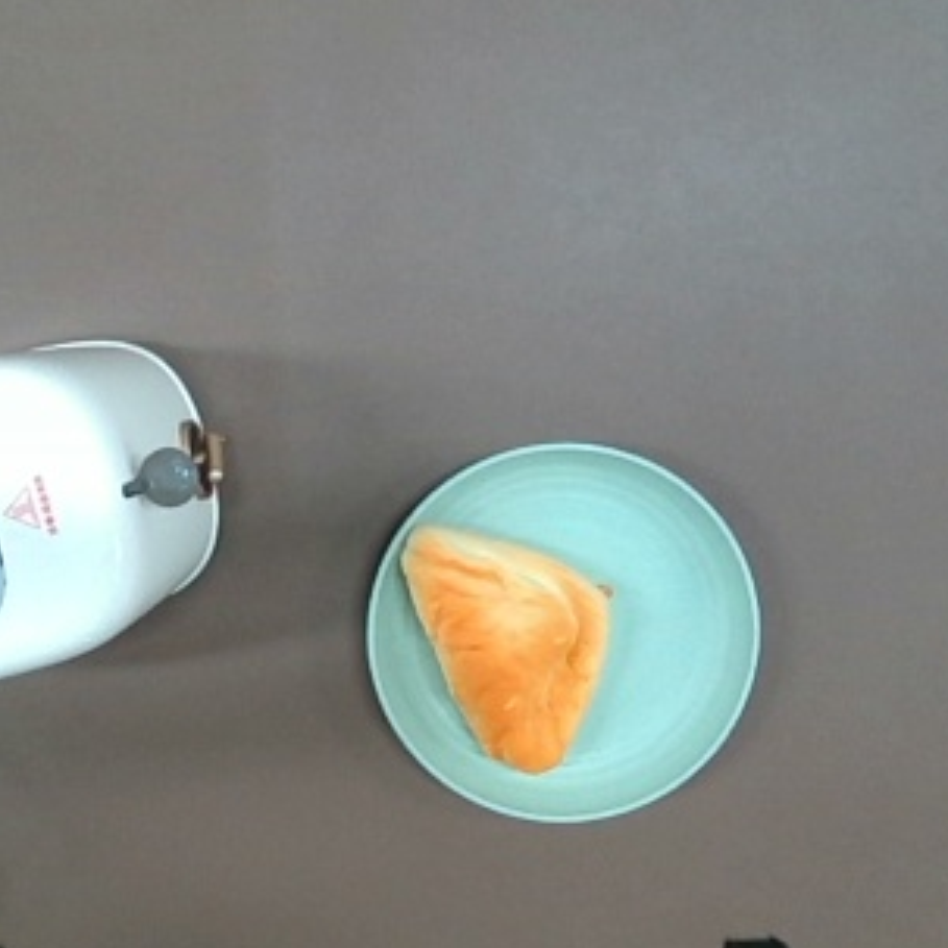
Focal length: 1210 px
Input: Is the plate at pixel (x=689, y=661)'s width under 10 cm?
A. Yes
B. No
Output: B
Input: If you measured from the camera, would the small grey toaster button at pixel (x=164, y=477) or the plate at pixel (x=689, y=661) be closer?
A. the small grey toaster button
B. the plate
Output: A
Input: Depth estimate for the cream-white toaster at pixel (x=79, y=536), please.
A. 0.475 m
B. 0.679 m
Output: A
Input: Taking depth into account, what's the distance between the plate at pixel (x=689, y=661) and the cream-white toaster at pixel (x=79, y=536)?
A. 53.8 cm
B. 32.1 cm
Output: B
